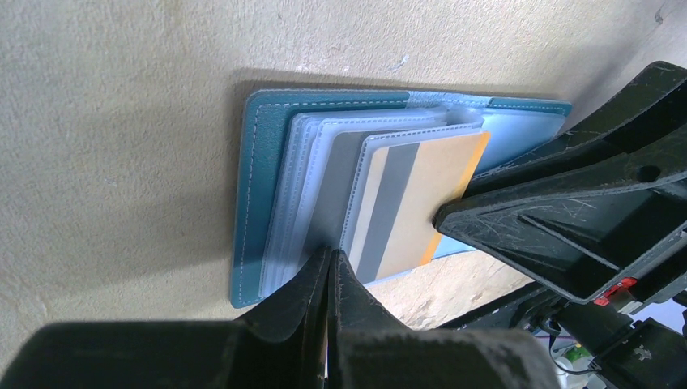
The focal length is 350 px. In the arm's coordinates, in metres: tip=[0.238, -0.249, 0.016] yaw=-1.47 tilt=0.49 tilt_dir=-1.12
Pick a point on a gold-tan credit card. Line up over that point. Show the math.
Gold-tan credit card: at (420, 194)
Going straight down, the gripper lands at: (318, 235)
Gap right in the image ≈ 0.041 m
Gap up in the image ≈ 0.021 m
Image right, in the arm's axes = (cos(yaw), sin(yaw)) = (cos(-1.47), sin(-1.47)) = (0.101, -0.995)
Image up, in the arm's axes = (-sin(yaw), cos(yaw)) = (0.995, 0.101)
Move = gap right × image right + gap up × image up = 0.041 × (0.101, -0.995) + 0.021 × (0.995, 0.101) = (0.025, -0.039) m
Goal = tip + move = (0.238, -0.249) + (0.025, -0.039) = (0.263, -0.288) m
Length of the move = √(0.025² + (-0.039)²) = 0.046 m
Already lined up (within 0.02 m)? 0.046 ≥ 0.02, so no
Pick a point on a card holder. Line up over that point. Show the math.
Card holder: at (258, 187)
Going straight down, the gripper lands at: (318, 235)
Gap right in the image ≈ -0.023 m
Gap up in the image ≈ 0.041 m
Image right, in the arm's axes = (cos(yaw), sin(yaw)) = (cos(-1.47), sin(-1.47)) = (0.101, -0.995)
Image up, in the arm's axes = (-sin(yaw), cos(yaw)) = (0.995, 0.101)
Move = gap right × image right + gap up × image up = -0.023 × (0.101, -0.995) + 0.041 × (0.995, 0.101) = (0.038, 0.027) m
Goal = tip + move = (0.238, -0.249) + (0.038, 0.027) = (0.276, -0.222) m
Length of the move = √(0.038² + 0.027²) = 0.047 m
Already lined up (within 0.02 m)? 0.047 ≥ 0.02, so no
